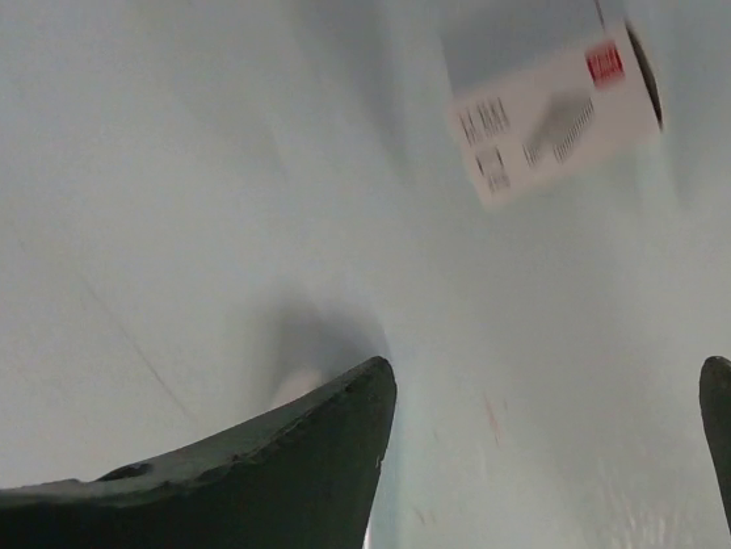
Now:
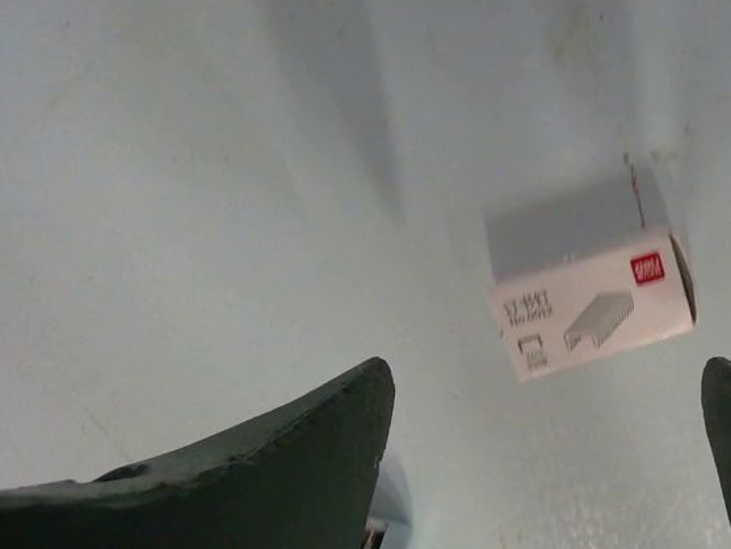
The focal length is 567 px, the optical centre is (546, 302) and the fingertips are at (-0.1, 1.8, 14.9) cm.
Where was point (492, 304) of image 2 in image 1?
[449, 120]
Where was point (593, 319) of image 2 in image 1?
[553, 130]
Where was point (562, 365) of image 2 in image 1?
[525, 186]
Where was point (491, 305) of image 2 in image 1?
[448, 122]
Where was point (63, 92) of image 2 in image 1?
out of view
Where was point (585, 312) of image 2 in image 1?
[543, 121]
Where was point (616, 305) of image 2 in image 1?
[575, 111]
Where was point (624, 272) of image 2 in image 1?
[580, 70]
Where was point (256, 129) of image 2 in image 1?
out of view
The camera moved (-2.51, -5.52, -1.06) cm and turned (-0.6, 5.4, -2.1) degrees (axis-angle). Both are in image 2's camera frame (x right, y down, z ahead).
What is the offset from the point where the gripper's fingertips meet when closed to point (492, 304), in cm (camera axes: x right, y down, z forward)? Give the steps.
In image 1: (449, 120)
Lens distortion: small
Corrected for the turn = (449, 120) rotated by (0.6, -5.4, 2.1) degrees = (400, 105)
Shift in y = 105 - 304 = -199 px
Pixels from centre = 105 - 302 = -197 px
Depth = (focal length * move down - pixels from centre * move ahead) / shift = (567 * (-5.52) - (-197) * (-1.06)) / (-199) = (-3129.84 - 208.82) / (-199) = -3338.66 / (-199) = 16.8 cm
Right of the camera = (x - centre x) * depth / focal length = (492 - 546) * 16.8 / 567 = -1.6 cm
Down from the camera = (y - centre y) * depth / focal length = (304 - 302) * 16.8 / 567 = 0.1 cm
From the fingertips = (right, down, depth) - fingertips = (-1.6, 0.1, 16.8) - (-0.1, 1.8, 14.9) = (-1.5, -1.7, 1.9) cm
Between the fingers? no
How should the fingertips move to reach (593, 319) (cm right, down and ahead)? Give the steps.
In image 1: (553, 130)
Lens distortion: small
Corrected for the turn = (553, 130) rotated by (0.6, -5.4, 2.1) degrees = (506, 122)
Shift in y = 122 - 319 = -197 px
Pixels from centre = 122 - 302 = -180 px
Depth = (focal length * move down - pixels from centre * move ahead) / shift = (567 * (-5.52) - (-180) * (-1.06)) / (-197) = (-3129.84 - 190.8) / (-197) = -3320.64 / (-197) = 16.9 cm
Right of the camera = (x - centre x) * depth / focal length = (593 - 546) * 16.9 / 567 = 1.4 cm
Down from the camera = (y - centre y) * depth / focal length = (319 - 302) * 16.9 / 567 = 0.5 cm
From the fingertips = (right, down, depth) - fingertips = (1.4, 0.5, 16.9) - (-0.1, 1.8, 14.9) = (1.5, -1.3, 2.0) cm
Between the fingers? no
